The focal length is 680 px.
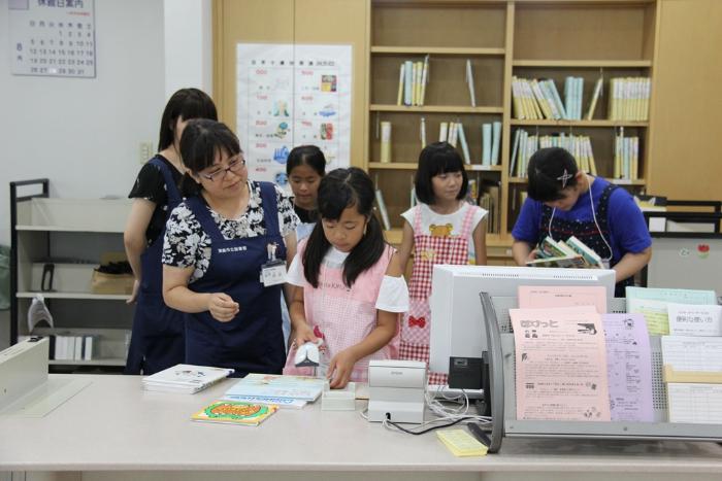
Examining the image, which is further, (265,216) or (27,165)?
(27,165)

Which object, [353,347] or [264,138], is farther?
[264,138]

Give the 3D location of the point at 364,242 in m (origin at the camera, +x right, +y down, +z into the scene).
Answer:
(0.01, 0.01, 2.07)

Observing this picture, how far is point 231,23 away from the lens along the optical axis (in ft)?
13.7

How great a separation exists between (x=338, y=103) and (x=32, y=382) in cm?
281

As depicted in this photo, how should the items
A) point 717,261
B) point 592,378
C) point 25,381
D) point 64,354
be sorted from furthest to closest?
point 64,354 > point 717,261 > point 25,381 > point 592,378

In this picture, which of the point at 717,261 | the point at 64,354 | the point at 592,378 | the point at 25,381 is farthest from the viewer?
the point at 64,354

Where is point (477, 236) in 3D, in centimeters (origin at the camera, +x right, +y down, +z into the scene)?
(51, -2, 297)

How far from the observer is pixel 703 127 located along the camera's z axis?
4141mm

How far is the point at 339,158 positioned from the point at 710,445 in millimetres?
3016

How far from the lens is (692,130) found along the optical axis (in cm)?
415

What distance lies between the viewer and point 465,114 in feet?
14.8

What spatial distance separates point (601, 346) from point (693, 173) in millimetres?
3150

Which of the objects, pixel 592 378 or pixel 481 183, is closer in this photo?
pixel 592 378

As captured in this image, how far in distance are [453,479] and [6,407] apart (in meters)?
1.10

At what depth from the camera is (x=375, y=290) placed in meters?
2.05

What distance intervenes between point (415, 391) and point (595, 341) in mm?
436

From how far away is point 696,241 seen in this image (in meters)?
3.41

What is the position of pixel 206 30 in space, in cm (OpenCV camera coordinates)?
(-91, -125, 404)

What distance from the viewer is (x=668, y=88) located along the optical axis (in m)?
4.14

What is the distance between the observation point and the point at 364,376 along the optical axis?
6.68ft

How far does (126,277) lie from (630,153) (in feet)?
10.4

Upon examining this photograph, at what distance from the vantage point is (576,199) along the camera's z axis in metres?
2.56
